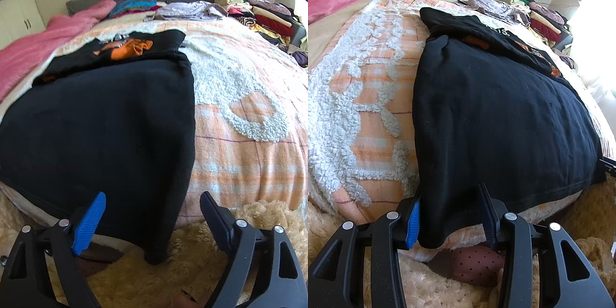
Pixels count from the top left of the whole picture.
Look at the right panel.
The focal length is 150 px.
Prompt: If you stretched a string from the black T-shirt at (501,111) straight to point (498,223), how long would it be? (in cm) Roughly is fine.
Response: 11 centimetres

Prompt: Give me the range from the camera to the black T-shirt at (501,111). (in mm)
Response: 141 millimetres

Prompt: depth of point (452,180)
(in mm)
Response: 114 millimetres

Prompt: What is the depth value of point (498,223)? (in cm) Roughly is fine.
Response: 7 centimetres

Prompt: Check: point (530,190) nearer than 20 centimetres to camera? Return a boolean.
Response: True

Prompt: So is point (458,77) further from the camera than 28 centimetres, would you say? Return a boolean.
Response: False

